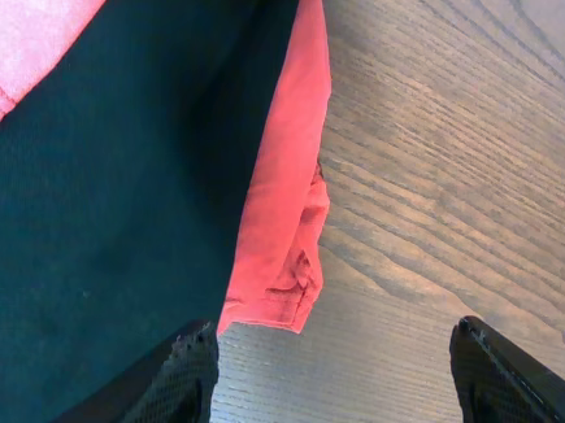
Along the direction of approach, how far does the black cloth @ [79, 208] lie ahead of the tips, in inches? Don't use digits. Answer: four inches
